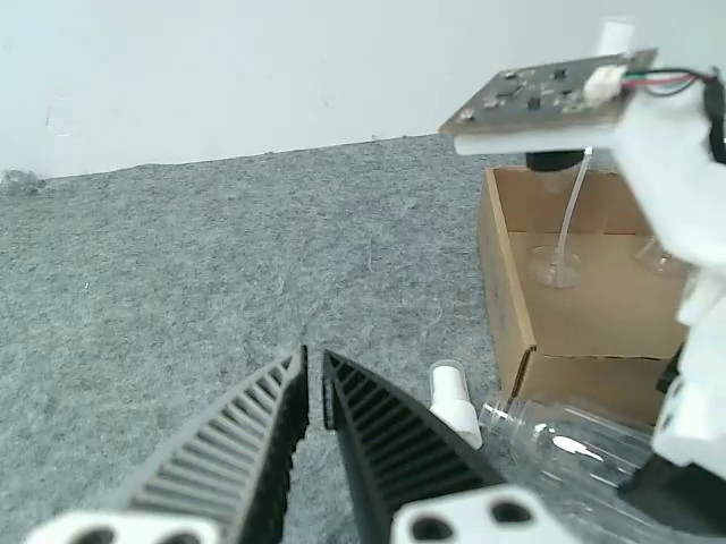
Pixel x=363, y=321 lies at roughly 0.27 m from the camera.
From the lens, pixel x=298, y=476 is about 0.22 m away.
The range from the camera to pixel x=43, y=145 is 0.40 m.
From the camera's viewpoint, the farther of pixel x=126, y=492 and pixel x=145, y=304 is pixel x=145, y=304.
